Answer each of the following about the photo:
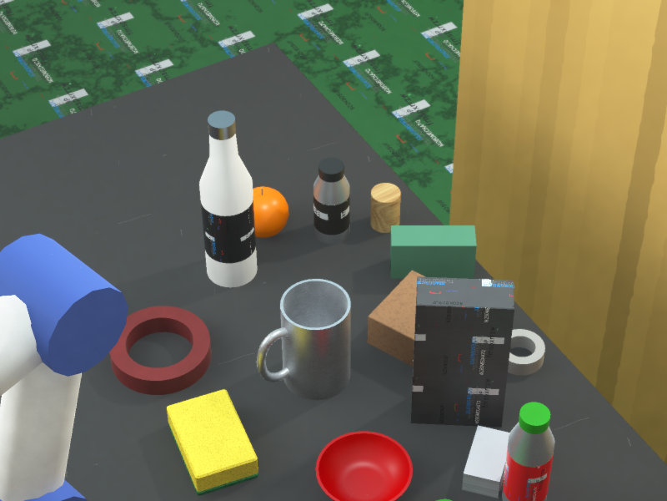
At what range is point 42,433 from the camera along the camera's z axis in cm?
129.9

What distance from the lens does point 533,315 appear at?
2.52 m

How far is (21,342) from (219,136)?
0.53m

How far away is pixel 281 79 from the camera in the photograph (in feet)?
6.97

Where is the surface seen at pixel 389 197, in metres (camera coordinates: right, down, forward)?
(0.068, -0.064, 1.878)

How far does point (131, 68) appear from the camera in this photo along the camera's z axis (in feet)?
10.88

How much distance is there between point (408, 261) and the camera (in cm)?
183.1

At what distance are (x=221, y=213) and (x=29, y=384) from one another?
0.52 metres

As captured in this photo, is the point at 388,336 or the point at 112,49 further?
the point at 112,49

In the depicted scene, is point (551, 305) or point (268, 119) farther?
point (551, 305)

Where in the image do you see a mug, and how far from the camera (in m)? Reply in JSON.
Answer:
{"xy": [310, 348], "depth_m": 1.659}

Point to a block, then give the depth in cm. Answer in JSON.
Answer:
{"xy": [433, 250], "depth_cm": 181.8}

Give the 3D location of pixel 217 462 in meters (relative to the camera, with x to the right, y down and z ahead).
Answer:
(-0.120, 0.219, 1.616)

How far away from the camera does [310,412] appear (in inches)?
67.09

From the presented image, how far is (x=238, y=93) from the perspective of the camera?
2.10m

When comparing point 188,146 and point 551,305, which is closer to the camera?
point 188,146

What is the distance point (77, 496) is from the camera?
1354mm

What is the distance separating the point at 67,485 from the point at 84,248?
56.9cm

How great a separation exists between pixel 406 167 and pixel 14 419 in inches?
73.18
